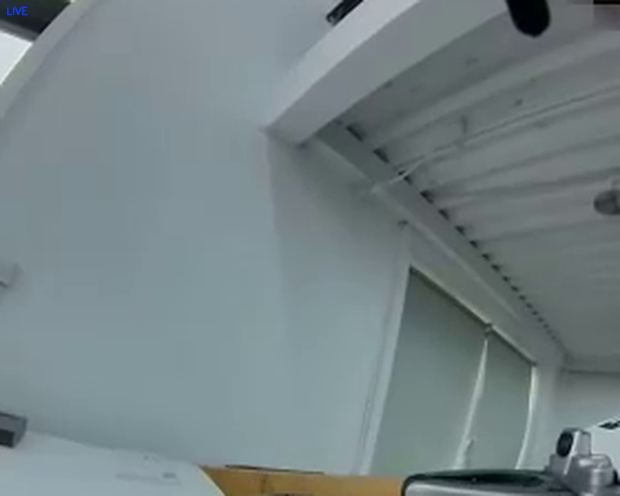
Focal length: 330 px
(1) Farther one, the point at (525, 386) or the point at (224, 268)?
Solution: the point at (525, 386)
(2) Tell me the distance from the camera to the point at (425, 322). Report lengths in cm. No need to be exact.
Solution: 261 centimetres
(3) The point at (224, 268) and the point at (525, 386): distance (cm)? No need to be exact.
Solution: 443 centimetres
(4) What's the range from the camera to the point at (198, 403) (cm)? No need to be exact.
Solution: 122 centimetres
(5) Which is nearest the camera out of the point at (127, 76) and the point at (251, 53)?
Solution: the point at (127, 76)
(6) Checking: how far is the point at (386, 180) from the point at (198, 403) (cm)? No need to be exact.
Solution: 163 centimetres
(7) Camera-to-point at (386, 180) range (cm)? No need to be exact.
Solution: 206 centimetres
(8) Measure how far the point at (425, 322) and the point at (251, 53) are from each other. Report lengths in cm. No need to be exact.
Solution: 223 centimetres
